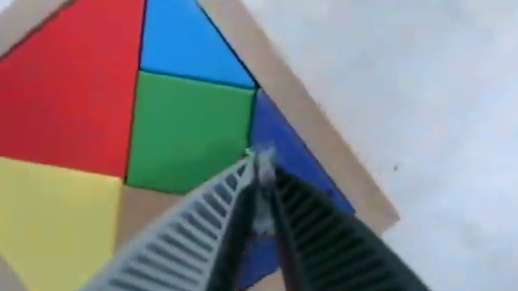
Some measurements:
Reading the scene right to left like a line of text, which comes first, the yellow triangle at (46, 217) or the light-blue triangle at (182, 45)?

the light-blue triangle

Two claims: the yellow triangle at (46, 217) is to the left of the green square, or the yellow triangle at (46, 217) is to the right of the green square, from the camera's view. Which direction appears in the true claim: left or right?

left

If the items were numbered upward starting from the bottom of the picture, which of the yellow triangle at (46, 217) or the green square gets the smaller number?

the yellow triangle

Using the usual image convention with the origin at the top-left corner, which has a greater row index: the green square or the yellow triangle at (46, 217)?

the yellow triangle

